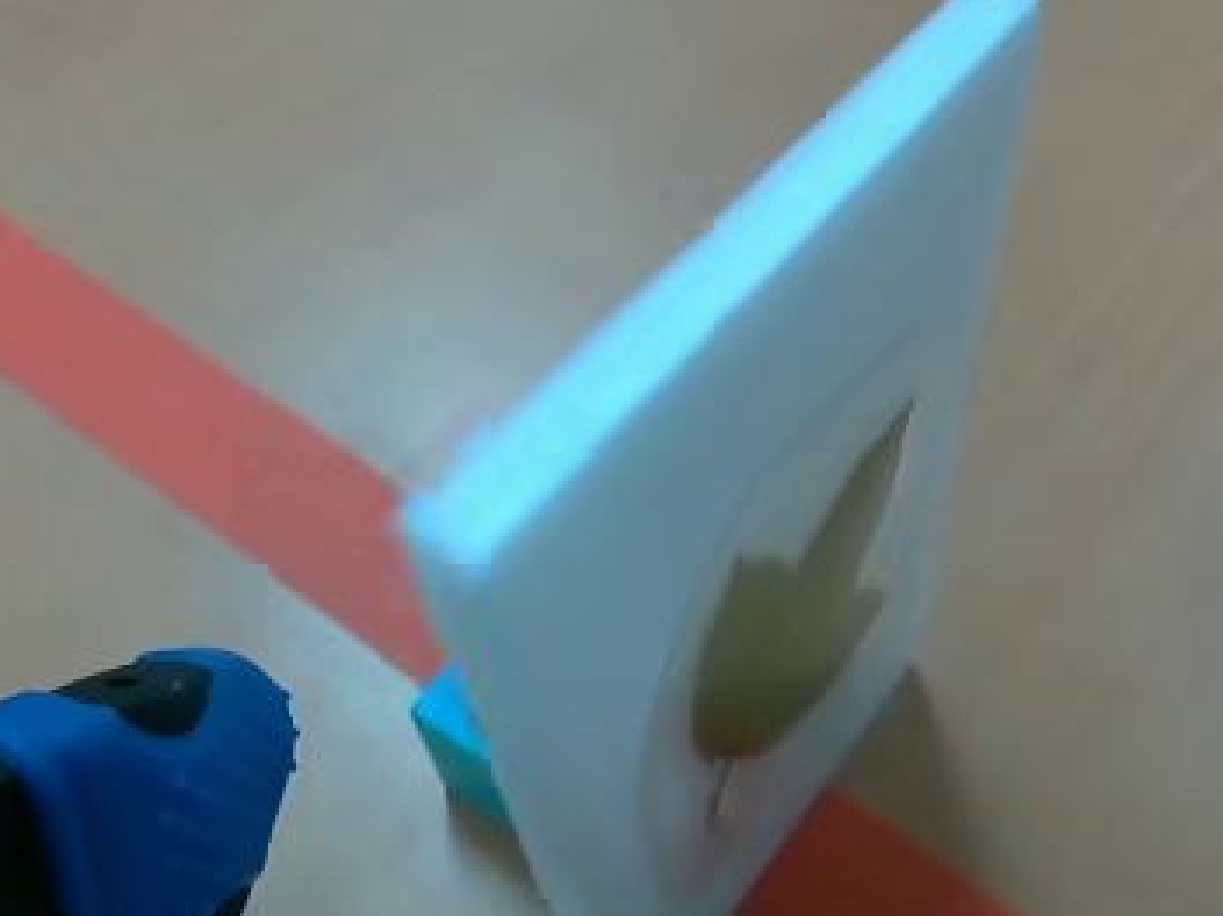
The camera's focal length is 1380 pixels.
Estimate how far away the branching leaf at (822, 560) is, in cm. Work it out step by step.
True span ≈ 3.2 cm
Edge pixels: (700, 753), (908, 426)
Span in pixels = √((908 − 700)² + (753 − 426)²) = 388 px
Depth = focal length × true span / span in pixels = 1380 × 3.2 / 388 = 11.4 cm
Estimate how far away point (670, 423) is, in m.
0.078
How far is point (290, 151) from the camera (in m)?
0.203
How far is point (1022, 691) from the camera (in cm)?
16.5
